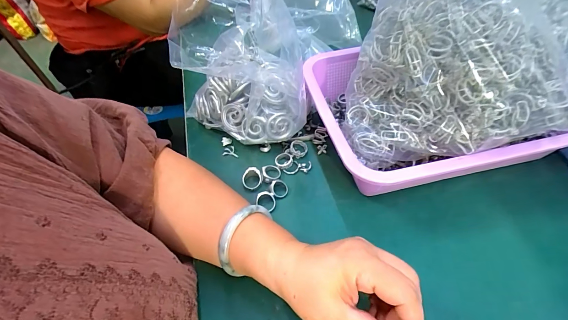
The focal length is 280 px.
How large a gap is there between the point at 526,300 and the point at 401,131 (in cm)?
19.5

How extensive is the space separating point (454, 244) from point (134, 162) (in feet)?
1.079

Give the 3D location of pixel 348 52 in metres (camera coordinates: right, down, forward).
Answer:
(0.090, -0.149, 0.390)

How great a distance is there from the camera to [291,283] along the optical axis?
217 mm

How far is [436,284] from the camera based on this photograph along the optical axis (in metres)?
0.278

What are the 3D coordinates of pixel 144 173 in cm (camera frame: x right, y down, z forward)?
(-12.3, 1.2, 24.9)

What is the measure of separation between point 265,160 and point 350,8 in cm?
32.2

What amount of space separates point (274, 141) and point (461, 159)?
0.215 m

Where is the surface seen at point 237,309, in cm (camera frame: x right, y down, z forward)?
(-4.4, 14.2, 26.9)

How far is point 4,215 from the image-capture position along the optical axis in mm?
145

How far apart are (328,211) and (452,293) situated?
0.142 metres

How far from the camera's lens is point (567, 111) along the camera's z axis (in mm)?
255

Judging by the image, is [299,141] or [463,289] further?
[299,141]

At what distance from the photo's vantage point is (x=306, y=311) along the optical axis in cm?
21.2

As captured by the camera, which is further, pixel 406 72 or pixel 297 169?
pixel 297 169

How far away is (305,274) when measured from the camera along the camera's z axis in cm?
21.4

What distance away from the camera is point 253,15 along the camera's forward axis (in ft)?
1.060

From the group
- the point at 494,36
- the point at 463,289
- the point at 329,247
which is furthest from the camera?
the point at 463,289

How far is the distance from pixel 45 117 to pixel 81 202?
0.061 m

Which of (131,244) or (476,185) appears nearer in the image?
(131,244)

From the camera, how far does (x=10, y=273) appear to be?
5.34 inches

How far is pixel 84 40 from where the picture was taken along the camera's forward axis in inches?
26.91

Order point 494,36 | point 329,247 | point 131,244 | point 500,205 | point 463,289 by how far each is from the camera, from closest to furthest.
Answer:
point 131,244
point 329,247
point 494,36
point 463,289
point 500,205
